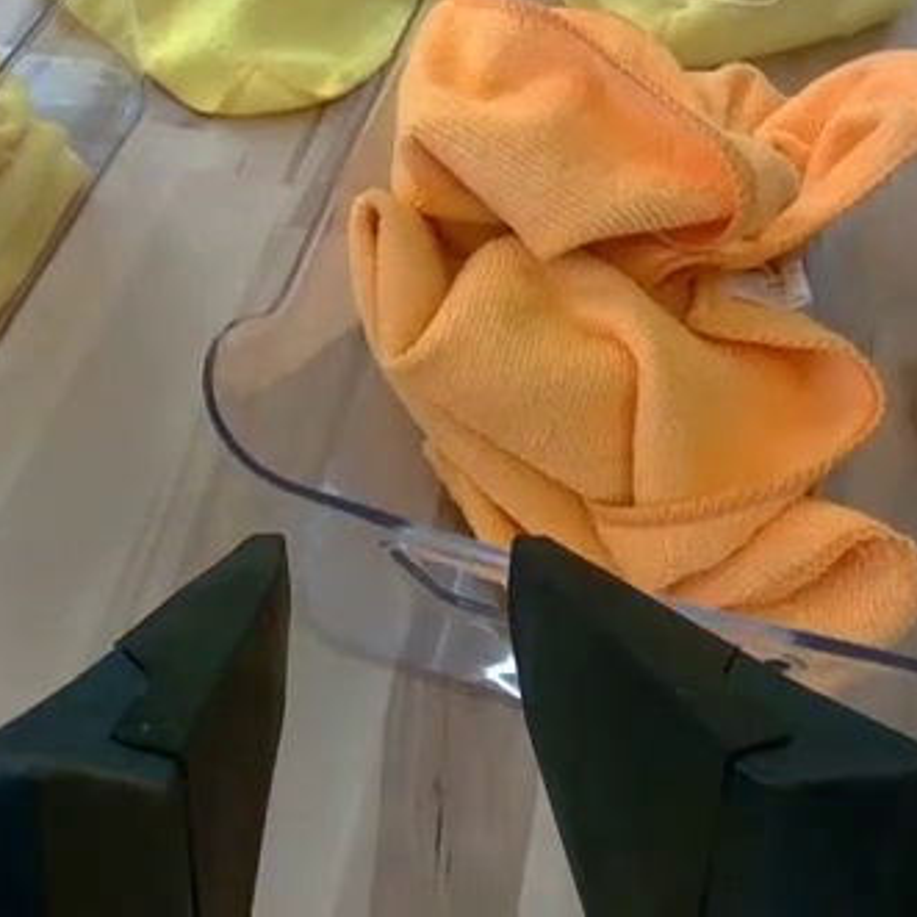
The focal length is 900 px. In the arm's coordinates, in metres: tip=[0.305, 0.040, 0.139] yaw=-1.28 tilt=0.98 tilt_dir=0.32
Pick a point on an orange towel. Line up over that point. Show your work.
Orange towel: at (638, 405)
Spot straight below the gripper: (398, 846)
Offset right in the image ≈ 0.065 m
Offset up in the image ≈ 0.093 m
Image right, in the arm's axes = (cos(yaw), sin(yaw)) = (cos(-1.28), sin(-1.28)) = (0.287, -0.958)
Image up, in the arm's axes = (-sin(yaw), cos(yaw)) = (0.958, 0.287)
Move = offset right × image right + offset up × image up = 0.065 × (0.287, -0.958) + 0.093 × (0.958, 0.287) = (0.108, -0.036) m
Target = tip + move = (0.305, 0.040) + (0.108, -0.036) = (0.413, 0.004) m
Distance to move = √(0.108² + (-0.036)²) = 0.114 m
Lined up to begin with (within 0.02 m)? 0.114 ≥ 0.02, so no
